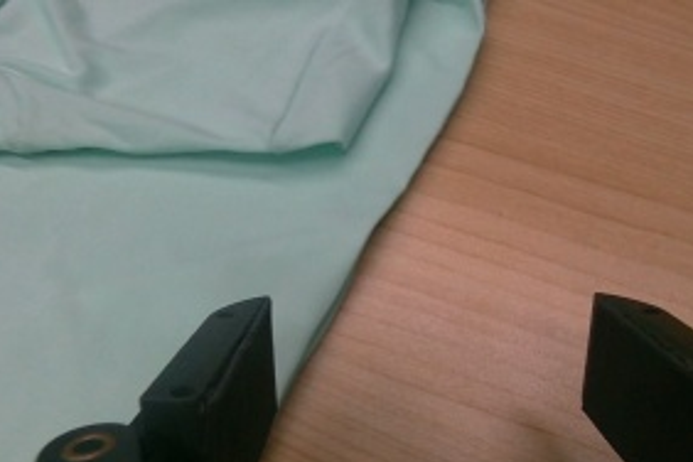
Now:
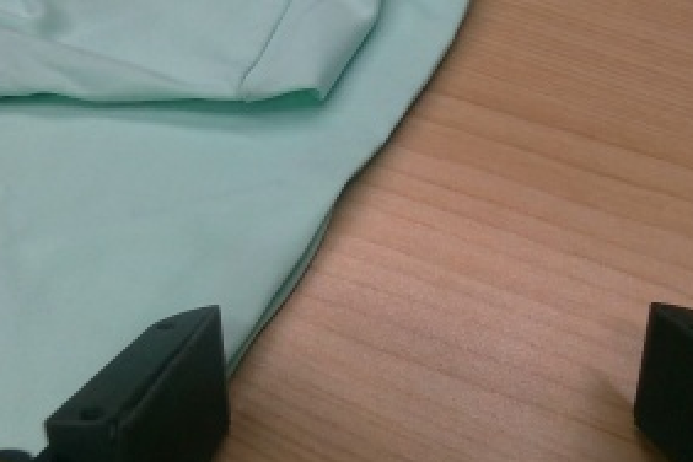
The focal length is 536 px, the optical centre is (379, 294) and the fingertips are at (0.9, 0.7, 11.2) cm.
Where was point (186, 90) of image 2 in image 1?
[221, 144]
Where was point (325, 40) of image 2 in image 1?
[346, 94]
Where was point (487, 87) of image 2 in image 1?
[495, 133]
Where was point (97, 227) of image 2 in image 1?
[145, 273]
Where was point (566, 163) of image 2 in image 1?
[569, 206]
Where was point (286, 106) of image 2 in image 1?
[312, 156]
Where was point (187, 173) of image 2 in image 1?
[226, 221]
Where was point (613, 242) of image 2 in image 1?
[612, 280]
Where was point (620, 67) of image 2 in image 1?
[616, 112]
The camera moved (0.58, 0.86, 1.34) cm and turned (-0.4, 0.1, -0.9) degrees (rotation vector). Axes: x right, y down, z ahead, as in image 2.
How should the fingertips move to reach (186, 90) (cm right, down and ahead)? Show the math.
Same point in image 1: (221, 144)
Lens distortion: small
With the camera's turn undone = (221, 144) rotated by (0.4, -0.1, 0.9) degrees = (222, 137)
Disparity in y = 137 − 90 = 47 px
Pixels from centre = 137 − 294 = -157 px
Depth = (focal length × move down − pixels from centre × move ahead) ÷ disparity = (536 × 0.86 − (-157) × 1.34) ÷ 47 = (460.96 − (-210.38)) ÷ 47 = 671.34 ÷ 47 = 14.3 cm
Right of the camera = (x − centre x) × depth ÷ focal length = (186 − 379) × 14.3 ÷ 536 = -5.1 cm
Down from the camera = (y − centre y) × depth ÷ focal length = (90 − 294) × 14.3 ÷ 536 = -5.4 cm
Offset = (right, down, depth) − fingertips = (-5.1, -5.4, 14.3) − (0.9, 0.7, 11.2) = (-6.0, -6.1, 3.1) cm
If I closed now, would that point be between the fingertips? no
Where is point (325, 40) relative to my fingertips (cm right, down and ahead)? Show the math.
Same point in image 1: (346, 94)
Lens distortion: small
With the camera's turn undone = (346, 94) rotated by (0.4, -0.1, 0.9) degrees = (348, 89)
Disparity in y = 89 − 40 = 49 px
Pixels from centre = 89 − 294 = -205 px
Depth = (focal length × move down − pixels from centre × move ahead) ÷ disparity = (536 × 0.86 − (-205) × 1.34) ÷ 49 = (460.96 − (-274.7)) ÷ 49 = 735.66 ÷ 49 = 15.0 cm
Right of the camera = (x − centre x) × depth ÷ focal length = (325 − 379) × 15.0 ÷ 536 = -1.5 cm
Down from the camera = (y − centre y) × depth ÷ focal length = (40 − 294) × 15.0 ÷ 536 = -7.1 cm
Offset = (right, down, depth) − fingertips = (-1.5, -7.1, 15.0) − (0.9, 0.7, 11.2) = (-2.4, -7.8, 3.8) cm
If I closed now, would that point be between the fingertips? no
